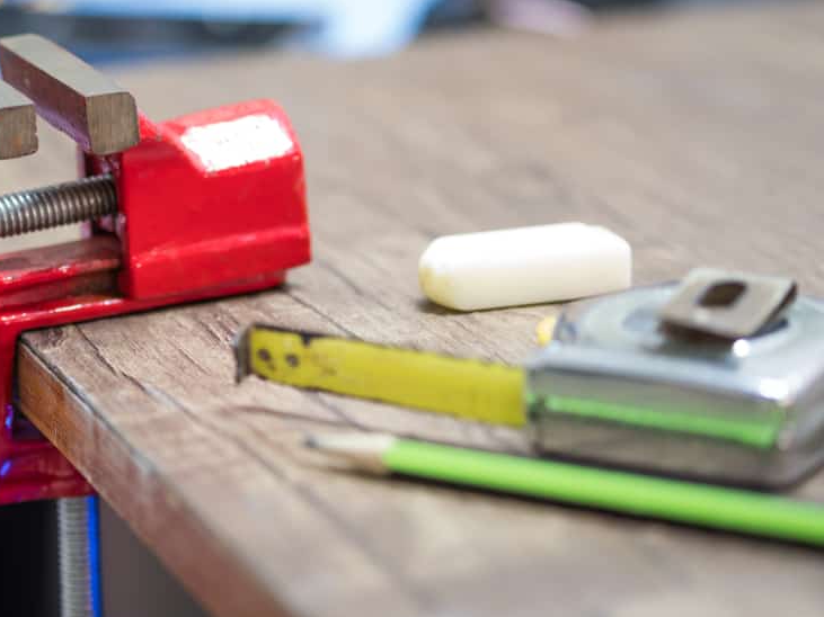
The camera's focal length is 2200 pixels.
Give me the range from the camera to the yellow measuring tape blade. Use cm. A rough figure will do. Say it as you would aloud.
thirty-nine centimetres
What's the end-to-end length of the white eraser? Use cm. A rough figure will do. Say it as you would aloud.
four centimetres
How distant is the white eraser at pixel 524,266 from the yellow measuring tape blade at pixel 386,373? Use cm. A rough figure will do. Say it as you would aloud.
six centimetres
